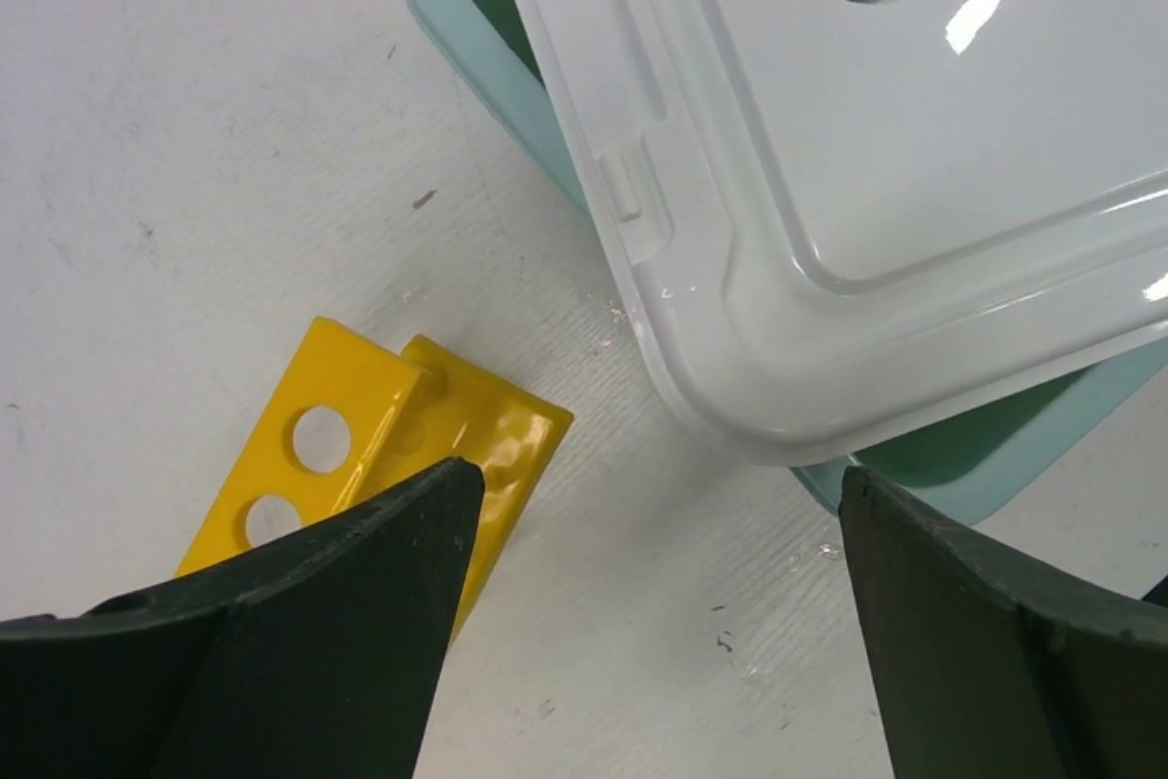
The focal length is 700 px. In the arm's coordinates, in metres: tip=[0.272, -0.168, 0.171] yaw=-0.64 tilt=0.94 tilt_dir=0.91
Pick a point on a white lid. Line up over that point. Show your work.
White lid: at (930, 195)
Spot straight below the gripper: (663, 458)
Error right in the image ≈ 0.058 m
Error up in the image ≈ 0.061 m
Image right, in the arm's axes = (cos(yaw), sin(yaw)) = (cos(-0.64), sin(-0.64)) = (0.802, -0.597)
Image up, in the arm's axes = (-sin(yaw), cos(yaw)) = (0.597, 0.802)
Move = error right × image right + error up × image up = 0.058 × (0.802, -0.597) + 0.061 × (0.597, 0.802) = (0.083, 0.014) m
Goal = tip + move = (0.272, -0.168) + (0.083, 0.014) = (0.355, -0.154) m
Length of the move = √(0.083² + 0.014²) = 0.084 m
Lined up to begin with (within 0.02 m)? 0.084 ≥ 0.02, so no
